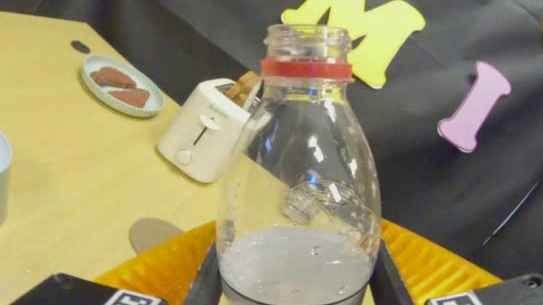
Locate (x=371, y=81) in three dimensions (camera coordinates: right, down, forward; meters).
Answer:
(0.266, -0.212, 0.824)

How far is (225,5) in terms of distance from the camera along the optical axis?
2.588ft

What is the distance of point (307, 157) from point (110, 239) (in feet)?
1.06

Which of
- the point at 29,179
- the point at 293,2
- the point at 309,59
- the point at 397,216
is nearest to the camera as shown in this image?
the point at 309,59

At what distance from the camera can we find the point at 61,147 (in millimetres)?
394

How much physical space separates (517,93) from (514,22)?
0.27 m

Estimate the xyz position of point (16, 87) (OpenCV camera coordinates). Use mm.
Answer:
(-419, -93, 405)

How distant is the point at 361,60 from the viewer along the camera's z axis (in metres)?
0.81

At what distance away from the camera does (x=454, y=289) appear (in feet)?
0.27

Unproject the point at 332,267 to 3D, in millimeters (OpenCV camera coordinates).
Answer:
(19, 44, 101)

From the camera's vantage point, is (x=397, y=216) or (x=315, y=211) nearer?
(x=315, y=211)

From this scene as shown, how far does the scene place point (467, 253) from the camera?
0.98m

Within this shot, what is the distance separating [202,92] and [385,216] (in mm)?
709

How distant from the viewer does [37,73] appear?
47.8 cm

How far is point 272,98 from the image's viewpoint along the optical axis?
0.339ft

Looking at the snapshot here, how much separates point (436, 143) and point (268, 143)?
2.956 feet

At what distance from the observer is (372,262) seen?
11.0cm

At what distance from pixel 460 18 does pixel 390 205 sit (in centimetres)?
67.7

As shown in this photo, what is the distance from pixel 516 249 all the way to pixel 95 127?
122.1 cm

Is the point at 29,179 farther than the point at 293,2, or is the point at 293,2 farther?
the point at 293,2

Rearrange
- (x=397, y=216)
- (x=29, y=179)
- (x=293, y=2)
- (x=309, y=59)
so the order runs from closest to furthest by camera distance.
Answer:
(x=309, y=59) < (x=29, y=179) < (x=293, y=2) < (x=397, y=216)

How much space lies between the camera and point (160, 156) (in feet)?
1.81
